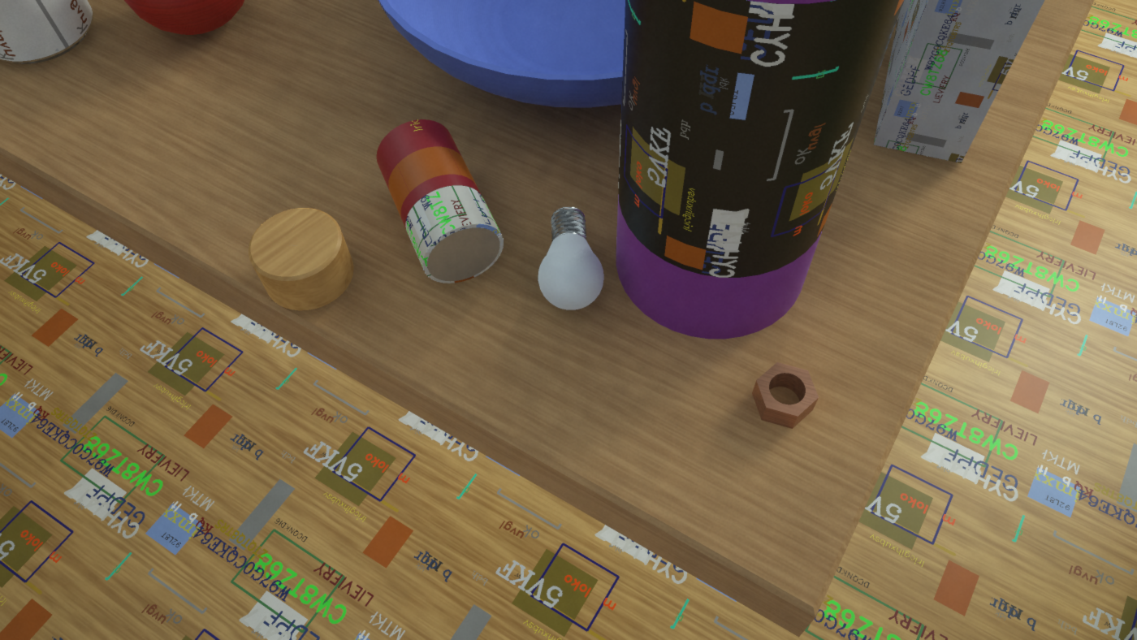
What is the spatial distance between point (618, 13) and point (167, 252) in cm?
23.8

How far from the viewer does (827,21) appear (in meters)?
0.210

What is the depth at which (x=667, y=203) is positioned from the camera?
0.277 m

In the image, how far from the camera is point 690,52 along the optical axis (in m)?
0.226

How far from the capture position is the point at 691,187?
265mm

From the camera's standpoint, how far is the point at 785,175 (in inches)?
10.07

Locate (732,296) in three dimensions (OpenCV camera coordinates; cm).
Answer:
(5.8, -0.8, 30.7)

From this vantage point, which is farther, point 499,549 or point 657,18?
point 499,549

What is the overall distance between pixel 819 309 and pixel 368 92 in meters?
0.229

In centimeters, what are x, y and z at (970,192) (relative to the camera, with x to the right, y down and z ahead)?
(17.0, -5.4, 36.7)

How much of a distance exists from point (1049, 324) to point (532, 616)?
0.720 metres

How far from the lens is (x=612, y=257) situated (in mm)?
353

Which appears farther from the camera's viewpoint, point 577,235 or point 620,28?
point 620,28

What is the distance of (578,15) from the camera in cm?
43.0

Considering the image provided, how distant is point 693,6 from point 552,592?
2.563ft

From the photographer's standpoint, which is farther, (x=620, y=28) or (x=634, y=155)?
(x=620, y=28)

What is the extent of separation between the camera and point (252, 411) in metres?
1.029
